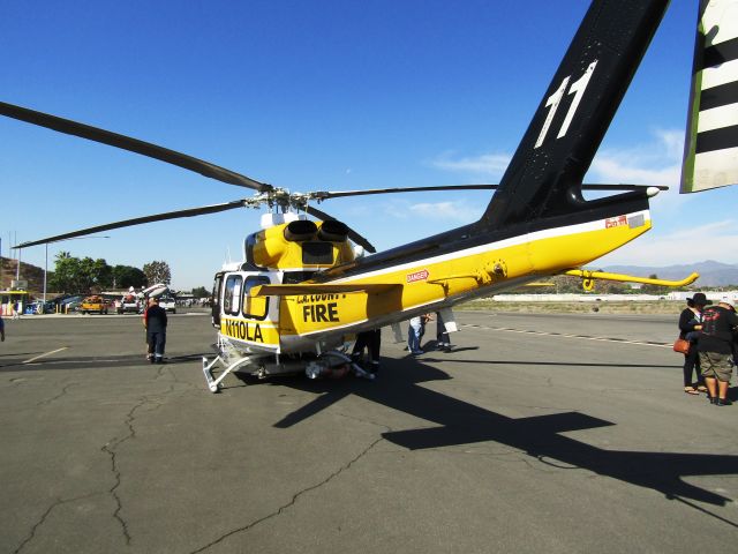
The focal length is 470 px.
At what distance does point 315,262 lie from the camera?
8.10m

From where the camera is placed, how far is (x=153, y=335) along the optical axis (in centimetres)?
1257

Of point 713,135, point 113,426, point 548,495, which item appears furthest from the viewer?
point 113,426

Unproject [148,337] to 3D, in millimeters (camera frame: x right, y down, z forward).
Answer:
(-5899, 1617, 12672)

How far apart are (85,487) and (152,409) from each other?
316cm

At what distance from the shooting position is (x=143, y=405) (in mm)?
7699

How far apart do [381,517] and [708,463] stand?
373 cm

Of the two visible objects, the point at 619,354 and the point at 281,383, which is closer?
the point at 281,383

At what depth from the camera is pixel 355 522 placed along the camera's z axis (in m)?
3.73

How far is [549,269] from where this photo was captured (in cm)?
454

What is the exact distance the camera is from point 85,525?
3664mm

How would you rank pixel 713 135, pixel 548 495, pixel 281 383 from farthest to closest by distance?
pixel 281 383 > pixel 548 495 > pixel 713 135

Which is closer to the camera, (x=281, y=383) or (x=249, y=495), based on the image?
(x=249, y=495)

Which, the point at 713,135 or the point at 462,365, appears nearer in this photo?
the point at 713,135

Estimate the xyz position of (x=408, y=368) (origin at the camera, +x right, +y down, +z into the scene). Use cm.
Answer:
(98, 227, 1174)

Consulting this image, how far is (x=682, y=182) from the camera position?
2307 mm

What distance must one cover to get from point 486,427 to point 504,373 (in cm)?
499

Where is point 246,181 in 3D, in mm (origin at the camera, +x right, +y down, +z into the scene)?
(-2036, -1577, 7863)

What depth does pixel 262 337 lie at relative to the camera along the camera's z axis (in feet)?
27.0

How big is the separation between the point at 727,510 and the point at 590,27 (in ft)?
13.7

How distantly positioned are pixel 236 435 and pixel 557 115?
5.16 meters

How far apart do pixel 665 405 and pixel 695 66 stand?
23.0ft

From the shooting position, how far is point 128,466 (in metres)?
4.93
